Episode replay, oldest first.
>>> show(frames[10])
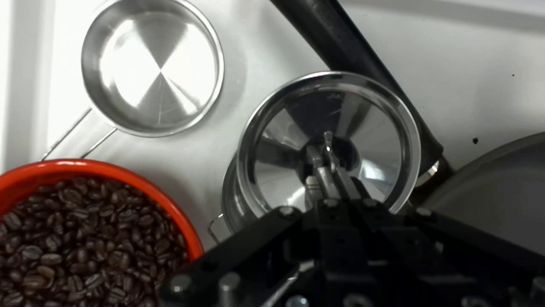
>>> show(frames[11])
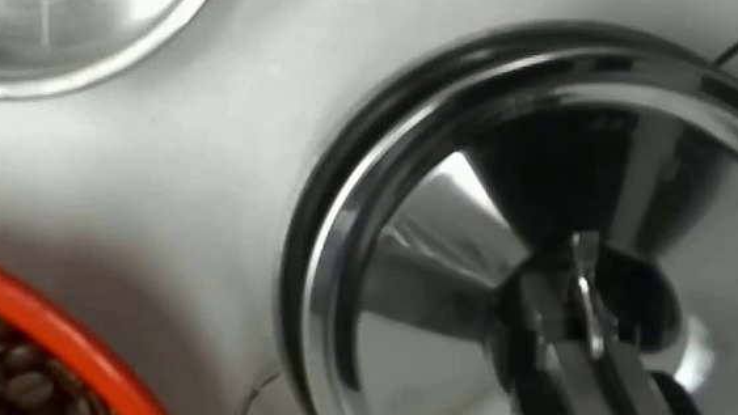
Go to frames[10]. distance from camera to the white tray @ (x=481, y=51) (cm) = 25
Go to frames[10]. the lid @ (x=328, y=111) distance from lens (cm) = 18
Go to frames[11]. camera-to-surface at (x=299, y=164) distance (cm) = 21
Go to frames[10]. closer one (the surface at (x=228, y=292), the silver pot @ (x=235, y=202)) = surface at (x=228, y=292)
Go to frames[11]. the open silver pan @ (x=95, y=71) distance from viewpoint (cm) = 19
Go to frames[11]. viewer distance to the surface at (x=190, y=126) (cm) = 21
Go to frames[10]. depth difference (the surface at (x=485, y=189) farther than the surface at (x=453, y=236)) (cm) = 15
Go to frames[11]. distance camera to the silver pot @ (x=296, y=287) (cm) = 18
